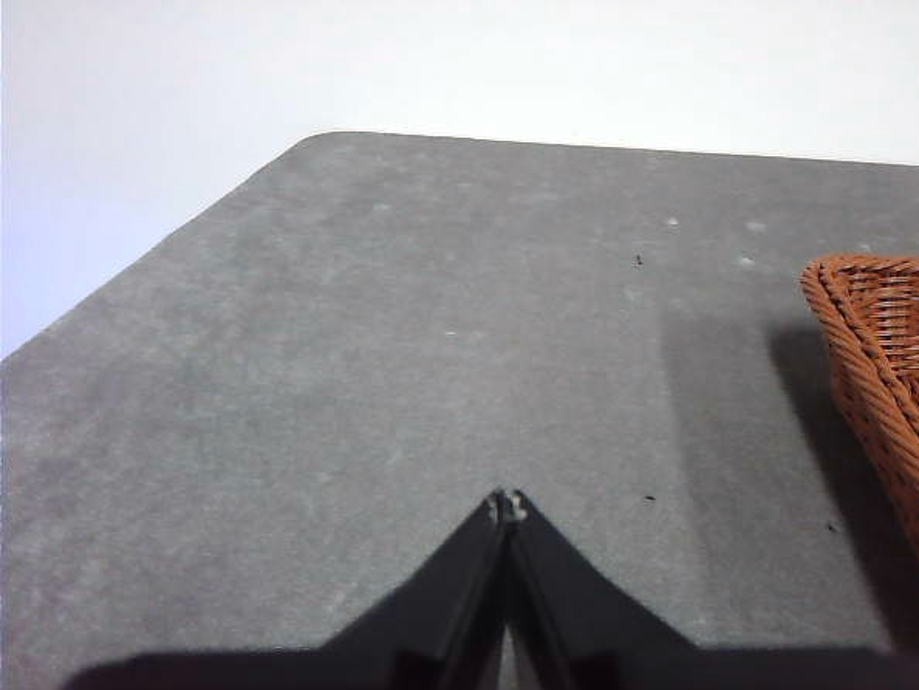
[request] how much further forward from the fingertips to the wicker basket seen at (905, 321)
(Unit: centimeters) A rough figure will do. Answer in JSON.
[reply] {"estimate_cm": 24}
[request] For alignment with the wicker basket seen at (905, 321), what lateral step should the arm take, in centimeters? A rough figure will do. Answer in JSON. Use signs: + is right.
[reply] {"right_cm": 20}
